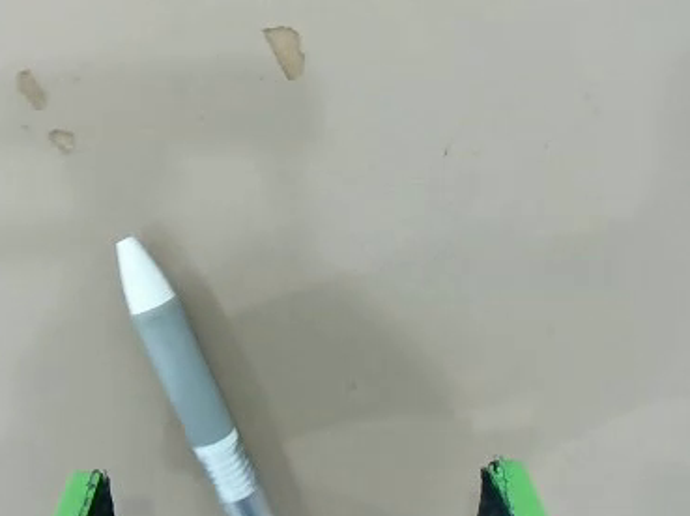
> How far away from the viewer does the tan bench seen at (573, 120) sit, in centimetres? Answer in JSON.
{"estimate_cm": 15.3}
> How far off is the whitish-silver pen seen at (197, 410) from whoever took this picture, in centimetres? Answer in JSON.
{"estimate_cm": 14.7}
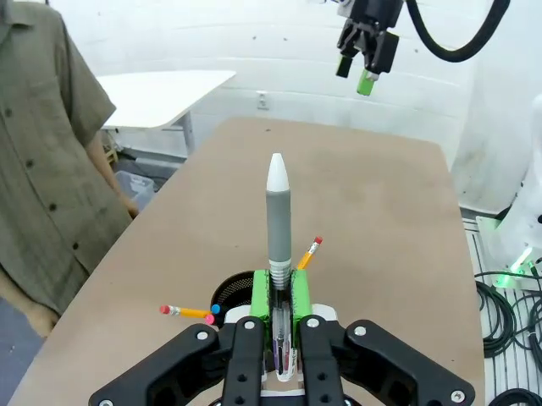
> How far away from the viewer does the spot at pixel (178, 227) sit, in centimetres? Answer in JSON.
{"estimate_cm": 50.1}
> How far off is the spot at pixel (439, 260) from whoever took this picture, in centimetres? Answer in JSON.
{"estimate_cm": 42.8}
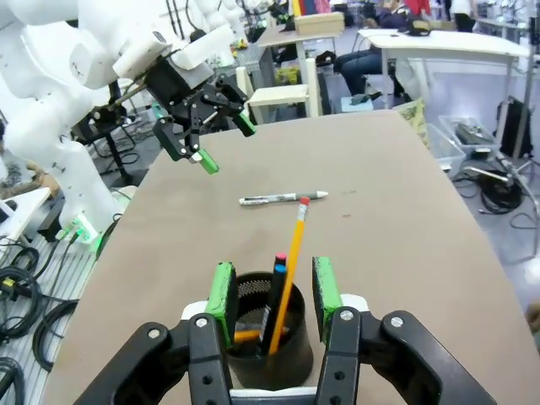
> How far away from the viewer does the spot at pixel (261, 71) sit, in centimetres? Answer in JSON.
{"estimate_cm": 196.8}
> How far off is the holder seen at (254, 295) from whoever took this picture, in centimetres? Answer in JSON.
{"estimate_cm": 26.6}
